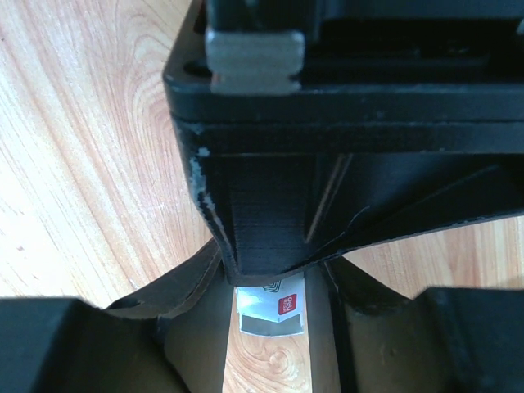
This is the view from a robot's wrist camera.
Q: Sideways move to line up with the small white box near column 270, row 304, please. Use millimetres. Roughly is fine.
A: right by 7
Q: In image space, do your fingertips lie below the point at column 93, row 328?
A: no
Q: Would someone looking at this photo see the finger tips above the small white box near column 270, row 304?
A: yes
